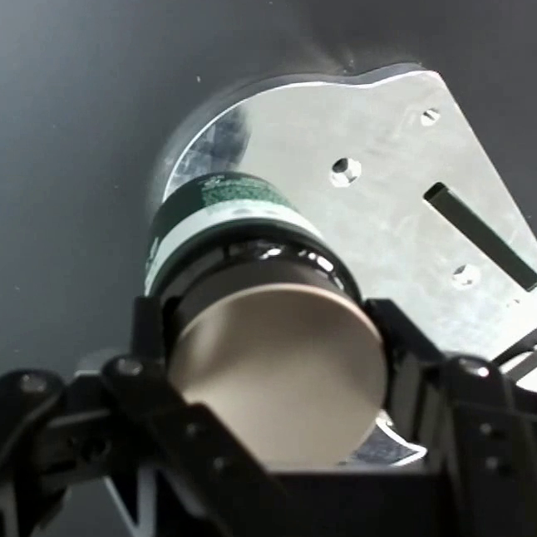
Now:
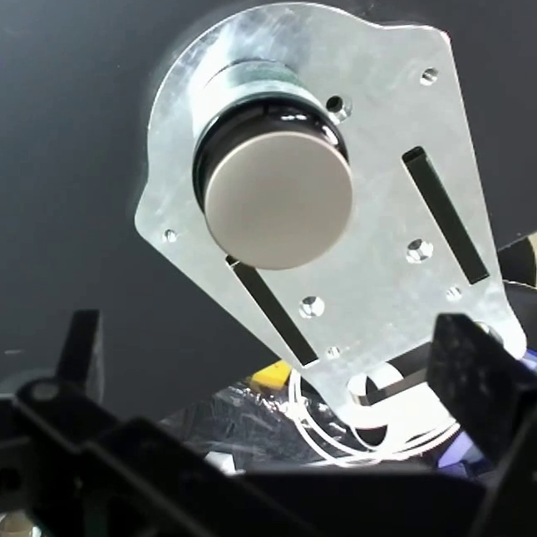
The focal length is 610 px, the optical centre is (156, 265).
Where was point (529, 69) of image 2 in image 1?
[531, 73]
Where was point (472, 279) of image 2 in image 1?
[528, 287]
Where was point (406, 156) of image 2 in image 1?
[427, 195]
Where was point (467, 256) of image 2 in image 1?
[516, 268]
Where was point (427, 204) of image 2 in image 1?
[461, 232]
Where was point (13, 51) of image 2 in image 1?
[11, 201]
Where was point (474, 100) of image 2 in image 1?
[481, 117]
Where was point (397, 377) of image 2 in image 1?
hidden
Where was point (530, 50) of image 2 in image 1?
[528, 55]
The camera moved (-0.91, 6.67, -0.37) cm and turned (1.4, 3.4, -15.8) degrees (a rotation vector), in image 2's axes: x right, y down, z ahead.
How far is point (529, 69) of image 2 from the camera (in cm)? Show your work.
In image 1: (531, 73)
Lens distortion: small
Without the rotation = (531, 73) rotated by (-1.4, -3.4, 15.8) degrees = (515, 195)
Parallax in y = 195 - 69 = 126 px
Pixels from centre = 195 - 265 = -70 px
Depth = (focal length × move down - pixels from centre × move ahead) / parallax = (610 × 6.67 - (-70) × (-0.37)) / 126 = (4068.7 - 25.9) / 126 = 4042.8 / 126 = 32.1 cm
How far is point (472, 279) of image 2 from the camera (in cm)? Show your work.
In image 1: (528, 287)
Lens distortion: small
Without the rotation = (528, 287) rotated by (-1.4, -3.4, 15.8) degrees = (460, 393)
Parallax in y = 393 - 279 = 114 px
Pixels from centre = 393 - 265 = 128 px
Depth = (focal length × move down - pixels from centre × move ahead) / parallax = (610 × 6.67 - 128 × (-0.37)) / 114 = (4068.7 - (-47.36)) / 114 = 4116.06 / 114 = 36.1 cm
